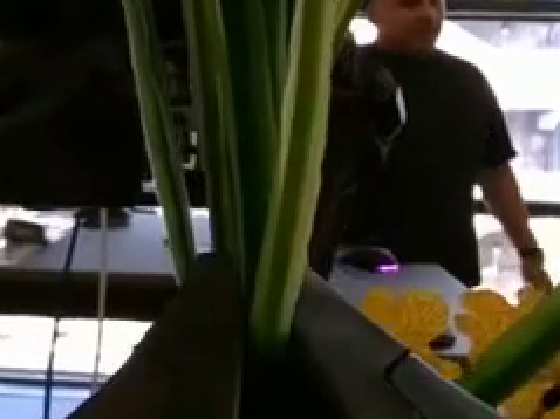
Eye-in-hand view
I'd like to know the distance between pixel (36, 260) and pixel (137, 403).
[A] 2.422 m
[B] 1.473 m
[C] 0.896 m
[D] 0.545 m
[C]
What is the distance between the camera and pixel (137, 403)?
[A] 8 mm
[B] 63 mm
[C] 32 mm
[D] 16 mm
[B]
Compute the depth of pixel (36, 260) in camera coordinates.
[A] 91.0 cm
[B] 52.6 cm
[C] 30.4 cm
[A]
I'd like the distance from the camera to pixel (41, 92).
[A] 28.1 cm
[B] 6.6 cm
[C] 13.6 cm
[A]
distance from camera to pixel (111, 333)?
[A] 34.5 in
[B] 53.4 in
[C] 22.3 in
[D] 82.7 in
[A]
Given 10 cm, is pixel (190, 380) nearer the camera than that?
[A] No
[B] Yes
[B]
